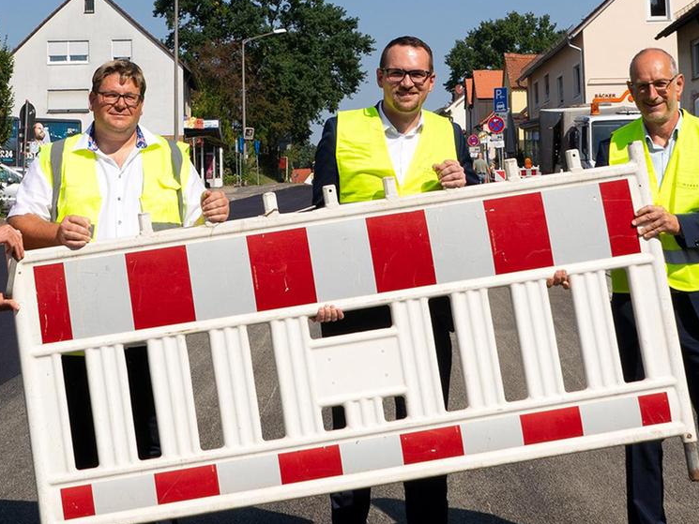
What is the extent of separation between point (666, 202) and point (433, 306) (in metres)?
0.97

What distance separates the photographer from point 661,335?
14.6 ft

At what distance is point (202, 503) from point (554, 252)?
1469 mm

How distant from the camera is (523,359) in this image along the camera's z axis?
174 inches

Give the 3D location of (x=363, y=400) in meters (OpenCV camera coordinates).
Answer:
(0.05, 0.47, 4.31)

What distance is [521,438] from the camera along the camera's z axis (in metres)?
4.34

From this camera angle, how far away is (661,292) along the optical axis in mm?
4445

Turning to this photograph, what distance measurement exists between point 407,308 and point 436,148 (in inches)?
30.0

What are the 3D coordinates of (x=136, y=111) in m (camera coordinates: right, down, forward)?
(-0.81, -0.57, 4.77)

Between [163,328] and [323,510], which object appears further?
[323,510]

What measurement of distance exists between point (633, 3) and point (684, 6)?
2282 mm

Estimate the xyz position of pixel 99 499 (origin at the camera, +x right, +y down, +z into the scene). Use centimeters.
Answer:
(-84, 80, 420)

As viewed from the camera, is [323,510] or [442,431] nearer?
[442,431]

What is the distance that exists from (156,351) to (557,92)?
67655 millimetres

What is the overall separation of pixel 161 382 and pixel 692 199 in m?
2.04

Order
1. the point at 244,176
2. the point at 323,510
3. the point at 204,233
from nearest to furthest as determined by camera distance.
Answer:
the point at 204,233 < the point at 323,510 < the point at 244,176

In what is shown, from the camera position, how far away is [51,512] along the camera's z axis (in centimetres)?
416

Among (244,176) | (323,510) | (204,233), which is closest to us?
(204,233)

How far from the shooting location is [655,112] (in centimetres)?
475

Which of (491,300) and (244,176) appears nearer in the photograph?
(491,300)

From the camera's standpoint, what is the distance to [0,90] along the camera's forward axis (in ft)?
105

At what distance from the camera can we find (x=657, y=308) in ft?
14.6

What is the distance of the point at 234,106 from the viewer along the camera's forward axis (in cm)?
7970
